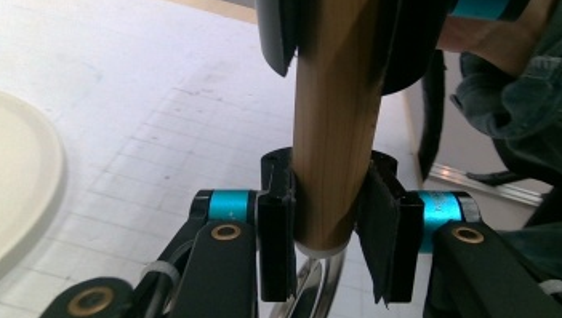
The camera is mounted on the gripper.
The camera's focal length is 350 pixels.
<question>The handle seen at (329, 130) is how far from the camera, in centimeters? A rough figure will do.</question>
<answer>8 centimeters.</answer>
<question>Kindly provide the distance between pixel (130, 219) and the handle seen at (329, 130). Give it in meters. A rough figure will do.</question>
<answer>0.18 meters.</answer>
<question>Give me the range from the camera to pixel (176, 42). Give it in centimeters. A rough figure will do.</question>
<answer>40 centimeters.</answer>
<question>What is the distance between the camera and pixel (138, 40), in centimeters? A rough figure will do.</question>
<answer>39 centimeters.</answer>
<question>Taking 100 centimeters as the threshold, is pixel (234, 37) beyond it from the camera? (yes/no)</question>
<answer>No.</answer>
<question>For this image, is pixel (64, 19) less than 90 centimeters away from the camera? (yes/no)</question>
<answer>Yes.</answer>
